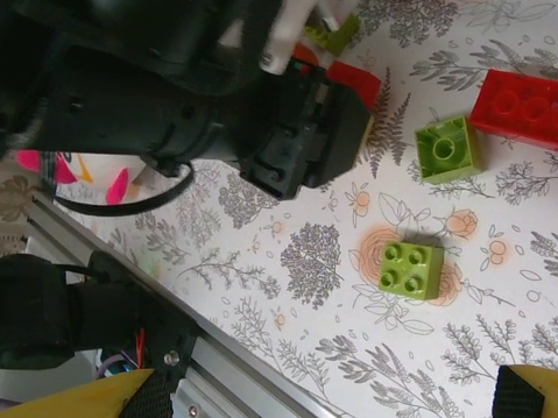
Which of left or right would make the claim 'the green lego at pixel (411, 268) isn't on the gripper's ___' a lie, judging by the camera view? right
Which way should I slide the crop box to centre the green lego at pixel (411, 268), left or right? right
